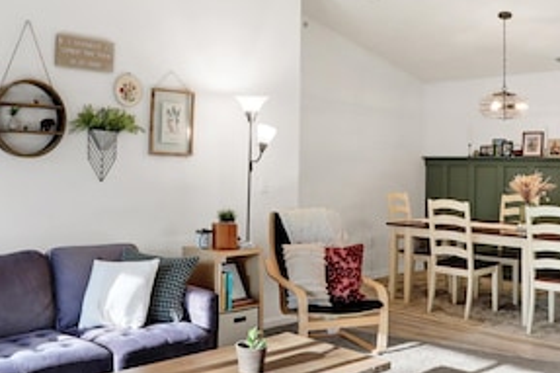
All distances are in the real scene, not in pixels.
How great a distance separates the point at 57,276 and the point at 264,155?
193 cm

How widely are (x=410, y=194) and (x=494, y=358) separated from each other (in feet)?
11.3

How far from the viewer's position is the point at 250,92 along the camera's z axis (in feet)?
15.5

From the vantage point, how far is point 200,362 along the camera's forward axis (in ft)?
9.01

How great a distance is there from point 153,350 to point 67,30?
6.56ft

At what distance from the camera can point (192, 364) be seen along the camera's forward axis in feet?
8.91

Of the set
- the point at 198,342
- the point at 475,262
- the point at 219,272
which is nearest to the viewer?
the point at 198,342

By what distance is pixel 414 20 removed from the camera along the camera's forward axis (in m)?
5.89

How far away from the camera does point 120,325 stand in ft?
10.9

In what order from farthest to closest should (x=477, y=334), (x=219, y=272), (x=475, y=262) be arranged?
(x=475, y=262) > (x=477, y=334) > (x=219, y=272)

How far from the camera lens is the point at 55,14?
3.68m

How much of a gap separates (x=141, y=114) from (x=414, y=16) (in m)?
2.95

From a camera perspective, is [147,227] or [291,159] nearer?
[147,227]

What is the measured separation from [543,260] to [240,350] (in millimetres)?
3076

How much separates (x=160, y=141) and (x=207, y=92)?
55 centimetres

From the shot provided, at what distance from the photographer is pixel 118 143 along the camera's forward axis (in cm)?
401

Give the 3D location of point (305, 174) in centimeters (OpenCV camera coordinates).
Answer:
(24, -12, 611)

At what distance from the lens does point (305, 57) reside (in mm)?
6095

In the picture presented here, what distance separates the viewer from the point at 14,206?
3550 millimetres

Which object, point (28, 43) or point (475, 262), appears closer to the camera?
point (28, 43)

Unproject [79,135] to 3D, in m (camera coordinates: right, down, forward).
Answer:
(-1.26, -0.32, 3.82)

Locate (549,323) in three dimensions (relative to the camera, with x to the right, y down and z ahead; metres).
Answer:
(2.15, 1.09, 5.16)

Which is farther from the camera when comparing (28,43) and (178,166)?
(178,166)
